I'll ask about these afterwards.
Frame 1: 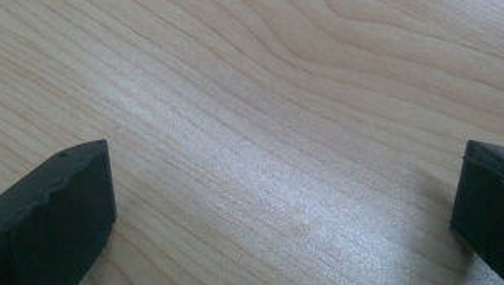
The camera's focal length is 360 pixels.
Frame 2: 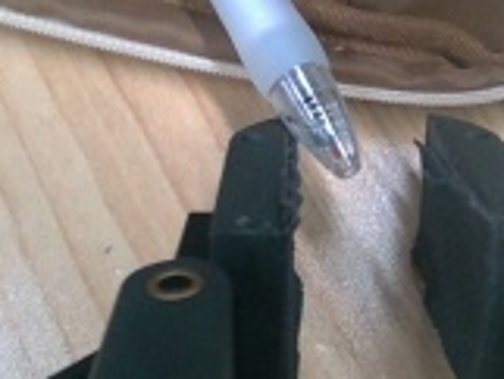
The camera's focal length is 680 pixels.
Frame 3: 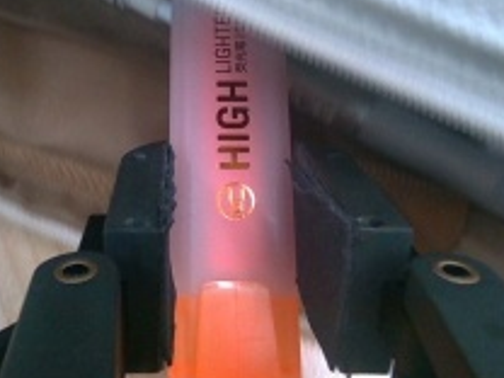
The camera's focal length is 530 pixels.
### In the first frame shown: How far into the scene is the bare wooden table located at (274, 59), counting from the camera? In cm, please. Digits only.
12.1

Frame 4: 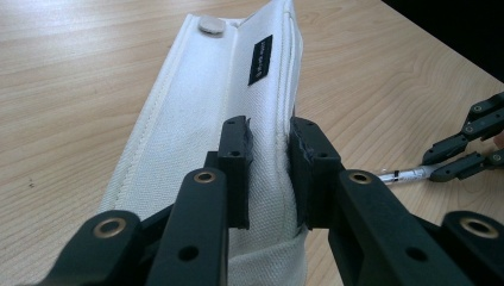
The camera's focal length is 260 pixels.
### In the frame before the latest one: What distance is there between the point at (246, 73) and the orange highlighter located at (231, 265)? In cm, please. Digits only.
3.2

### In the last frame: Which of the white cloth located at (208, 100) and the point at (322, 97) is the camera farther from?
point at (322, 97)

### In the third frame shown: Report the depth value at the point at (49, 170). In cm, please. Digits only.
13.4

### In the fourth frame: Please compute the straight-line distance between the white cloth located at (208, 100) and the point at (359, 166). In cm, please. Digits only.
14.3

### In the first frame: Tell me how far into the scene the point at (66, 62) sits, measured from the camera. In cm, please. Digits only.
12.2

